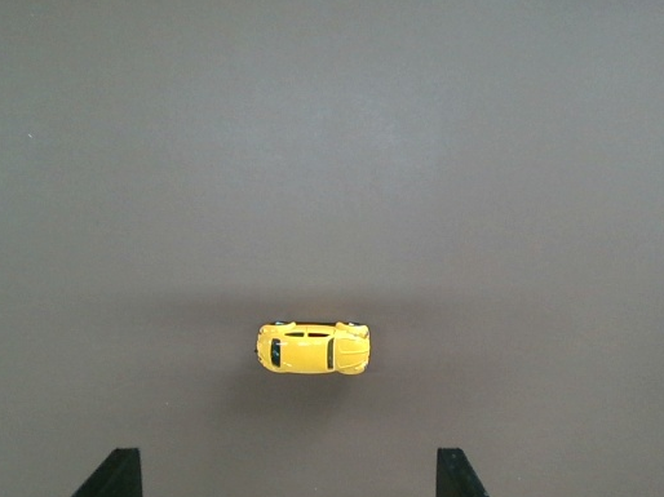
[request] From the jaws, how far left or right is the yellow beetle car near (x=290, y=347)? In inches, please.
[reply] 0.7 inches left
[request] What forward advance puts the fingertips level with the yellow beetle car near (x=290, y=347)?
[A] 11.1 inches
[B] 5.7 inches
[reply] [A] 11.1 inches
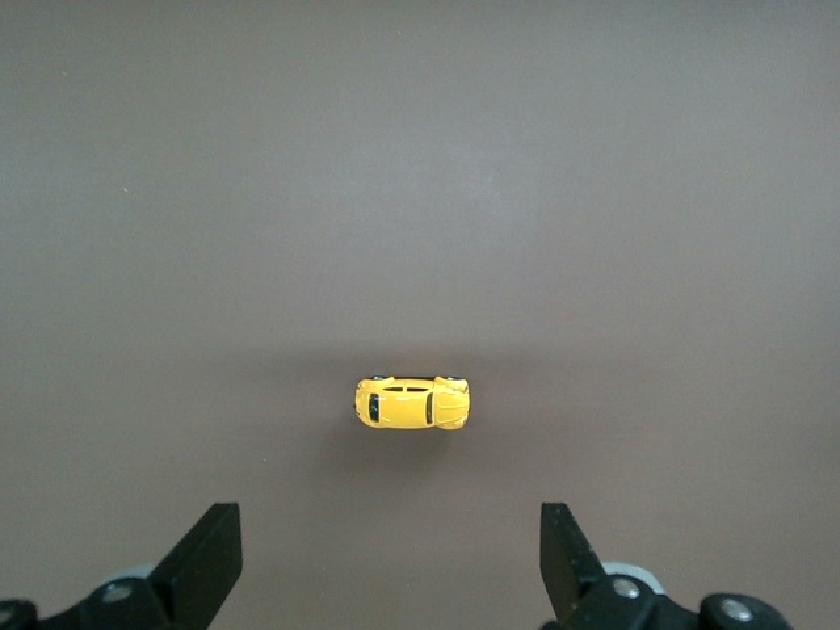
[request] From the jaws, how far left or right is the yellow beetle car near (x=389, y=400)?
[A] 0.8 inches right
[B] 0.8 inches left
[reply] [B] 0.8 inches left
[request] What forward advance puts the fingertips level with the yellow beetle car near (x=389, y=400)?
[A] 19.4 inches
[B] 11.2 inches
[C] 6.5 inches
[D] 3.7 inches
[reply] [B] 11.2 inches
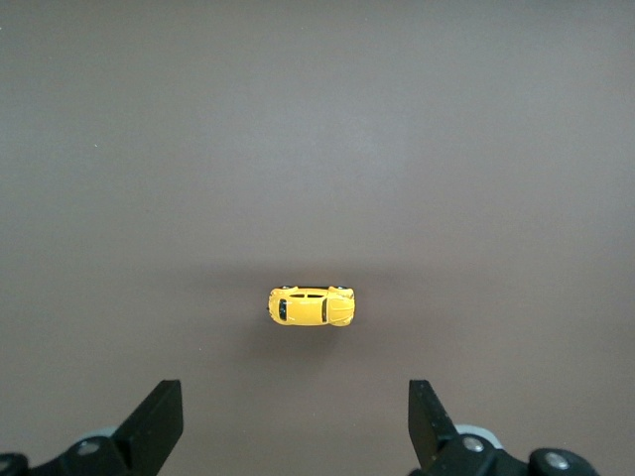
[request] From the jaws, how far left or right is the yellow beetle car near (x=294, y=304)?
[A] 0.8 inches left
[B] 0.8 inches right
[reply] [A] 0.8 inches left
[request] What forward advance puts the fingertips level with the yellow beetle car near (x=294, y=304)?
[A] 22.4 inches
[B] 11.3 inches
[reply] [B] 11.3 inches
